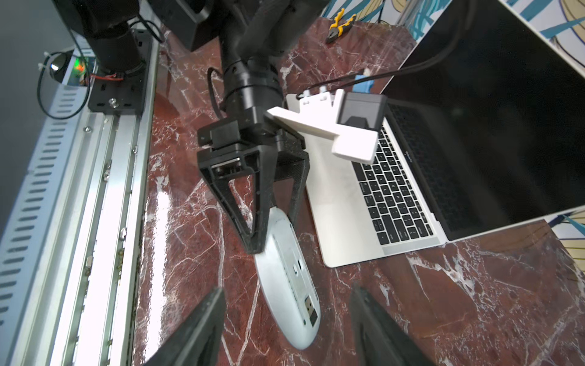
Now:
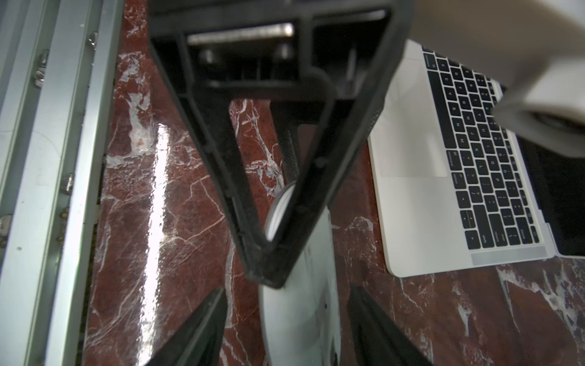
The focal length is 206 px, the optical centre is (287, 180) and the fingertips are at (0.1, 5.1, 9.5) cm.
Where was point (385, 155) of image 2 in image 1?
[318, 191]
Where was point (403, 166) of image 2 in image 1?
[330, 197]
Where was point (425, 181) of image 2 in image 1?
[345, 205]
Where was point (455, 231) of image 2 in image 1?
[370, 234]
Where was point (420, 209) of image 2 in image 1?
[343, 223]
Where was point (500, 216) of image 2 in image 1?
[402, 220]
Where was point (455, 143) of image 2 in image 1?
[365, 177]
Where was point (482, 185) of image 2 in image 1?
[386, 202]
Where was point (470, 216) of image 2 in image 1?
[380, 222]
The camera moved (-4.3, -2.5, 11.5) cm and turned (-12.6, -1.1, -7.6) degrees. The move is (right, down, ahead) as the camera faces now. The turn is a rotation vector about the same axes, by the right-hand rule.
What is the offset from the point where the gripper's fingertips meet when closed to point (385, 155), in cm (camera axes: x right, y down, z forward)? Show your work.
Match in image 1: (318, 191)
Lens distortion: small
Without the rotation = (318, 191) rotated by (12.6, 1.1, 7.6) degrees = (324, 150)
Disparity in x = 324 - 385 = -61 px
Pixels from centre = 324 - 287 = 37 px
Depth = (focal length × move right - pixels from centre × move ahead) / disparity = (206 × (-4.3) - 37 × 11.5) / (-61) = (-885.8 - 425.5) / (-61) = -1311.3 / (-61) = 21.5 cm
Right of the camera ≈ 10.3 cm
Down from the camera ≈ -2.4 cm
Offset = (right, down, depth) - fingertips = (10.3, -2.4, 21.5) - (0.1, 5.1, 9.5) = (10.2, -7.5, 12.0) cm
Is that point where the fingertips would close? no
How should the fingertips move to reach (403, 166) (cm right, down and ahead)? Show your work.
Match in image 1: (330, 197)
Lens distortion: small
Without the rotation = (330, 197) rotated by (12.6, 1.1, 7.6) degrees = (335, 157)
Disparity in x = 335 - 403 = -68 px
Pixels from centre = 335 - 287 = 48 px
Depth = (focal length × move right - pixels from centre × move ahead) / disparity = (206 × (-4.3) - 48 × 11.5) / (-68) = (-885.8 - 552) / (-68) = -1437.8 / (-68) = 21.1 cm
Right of the camera ≈ 11.9 cm
Down from the camera ≈ -1.3 cm
Offset = (right, down, depth) - fingertips = (11.9, -1.3, 21.1) - (0.1, 5.1, 9.5) = (11.8, -6.4, 11.6) cm
Is that point where the fingertips would close? no
